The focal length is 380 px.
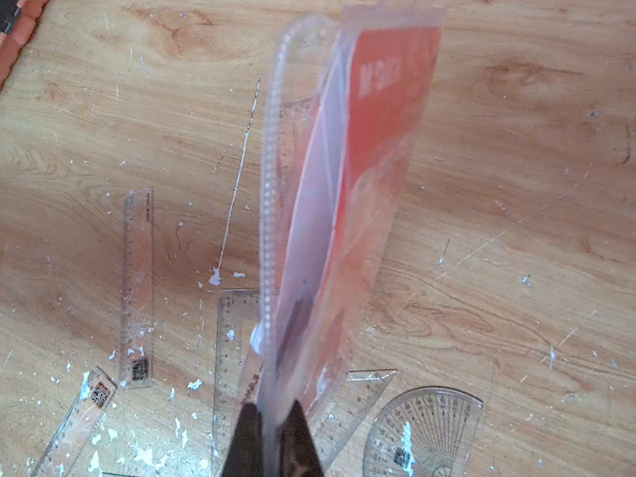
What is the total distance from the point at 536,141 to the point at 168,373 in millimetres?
321

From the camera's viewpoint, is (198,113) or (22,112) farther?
(22,112)

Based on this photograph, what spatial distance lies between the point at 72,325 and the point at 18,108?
25.9 cm

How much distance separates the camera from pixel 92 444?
0.30 m

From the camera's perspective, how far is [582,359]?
26.2cm

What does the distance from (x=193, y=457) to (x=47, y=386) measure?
0.15 metres

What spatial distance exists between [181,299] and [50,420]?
149mm

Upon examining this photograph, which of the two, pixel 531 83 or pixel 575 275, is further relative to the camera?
pixel 531 83

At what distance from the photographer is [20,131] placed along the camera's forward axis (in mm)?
391

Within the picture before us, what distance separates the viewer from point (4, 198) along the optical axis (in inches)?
14.78

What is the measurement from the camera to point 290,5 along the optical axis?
1.168ft

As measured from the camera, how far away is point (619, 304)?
0.865 feet

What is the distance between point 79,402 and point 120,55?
1.065ft

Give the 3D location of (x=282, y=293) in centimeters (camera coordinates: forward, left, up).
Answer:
(10.0, 1.0, -1.3)

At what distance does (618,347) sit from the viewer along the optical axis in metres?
0.26

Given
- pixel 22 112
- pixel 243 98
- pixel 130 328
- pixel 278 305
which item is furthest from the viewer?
pixel 22 112

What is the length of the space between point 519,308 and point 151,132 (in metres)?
0.34

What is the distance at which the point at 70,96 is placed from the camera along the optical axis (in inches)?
15.23

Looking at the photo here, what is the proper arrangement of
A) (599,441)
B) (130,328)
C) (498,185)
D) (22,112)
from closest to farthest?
(599,441) → (498,185) → (130,328) → (22,112)

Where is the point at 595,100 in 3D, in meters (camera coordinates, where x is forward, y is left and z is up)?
(0.289, -0.193, 0.092)

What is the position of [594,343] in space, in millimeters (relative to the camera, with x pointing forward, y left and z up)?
(262, -165, -58)

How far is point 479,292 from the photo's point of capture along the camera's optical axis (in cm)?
27.8

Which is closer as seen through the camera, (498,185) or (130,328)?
(498,185)
